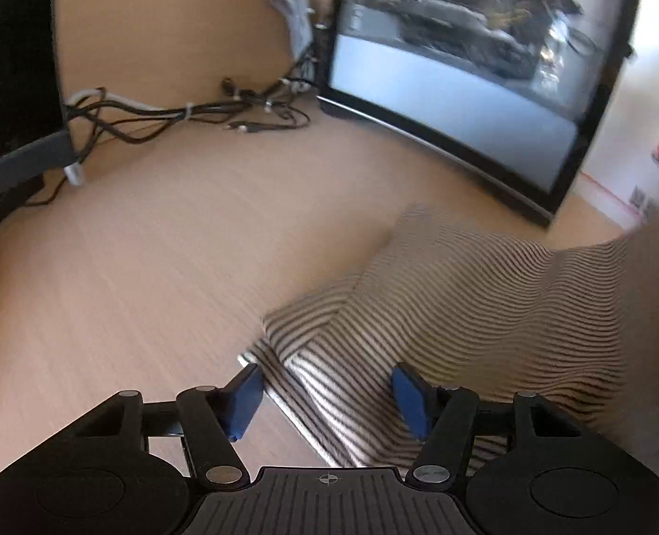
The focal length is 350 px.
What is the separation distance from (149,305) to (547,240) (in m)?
0.388

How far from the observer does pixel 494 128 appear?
0.339 metres

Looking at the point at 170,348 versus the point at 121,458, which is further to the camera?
the point at 170,348

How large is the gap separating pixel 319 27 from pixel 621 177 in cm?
50.5

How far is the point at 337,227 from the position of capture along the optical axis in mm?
287

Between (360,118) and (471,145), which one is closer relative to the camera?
(471,145)

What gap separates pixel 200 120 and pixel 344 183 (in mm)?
206

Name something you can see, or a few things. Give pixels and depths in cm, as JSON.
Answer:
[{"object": "pale wooden counter", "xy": [147, 269], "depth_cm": 21.7}]

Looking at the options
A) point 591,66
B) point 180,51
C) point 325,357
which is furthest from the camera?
point 180,51

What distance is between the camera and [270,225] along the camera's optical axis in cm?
27.3

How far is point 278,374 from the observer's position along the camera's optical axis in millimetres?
147

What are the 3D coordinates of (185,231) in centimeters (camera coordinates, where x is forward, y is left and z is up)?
(25.2, 11.0, 2.9)

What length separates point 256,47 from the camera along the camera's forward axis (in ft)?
1.367

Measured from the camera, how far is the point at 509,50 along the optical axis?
29.7 centimetres

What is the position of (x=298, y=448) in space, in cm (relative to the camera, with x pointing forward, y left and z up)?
(14.5, 1.4, -8.2)

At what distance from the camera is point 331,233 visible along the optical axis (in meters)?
0.280

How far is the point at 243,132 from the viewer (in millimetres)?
390

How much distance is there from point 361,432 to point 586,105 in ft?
1.132
